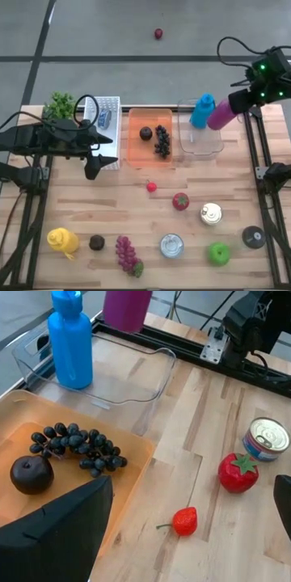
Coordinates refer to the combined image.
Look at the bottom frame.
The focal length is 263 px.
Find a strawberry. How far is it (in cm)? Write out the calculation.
Pixel: (185, 520)
Opposite edges: (174, 515), (188, 535)
Size in pixels = √((188 - 174)² + (535 - 515)²) = 24 px
True size ≈ 3.5 cm
Depth = focal length × true size / size in pixels = 263 × 3.5 / 24 = 38.4 cm
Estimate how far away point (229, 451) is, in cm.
52.0
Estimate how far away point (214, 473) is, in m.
0.480
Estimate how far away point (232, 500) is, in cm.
45.2
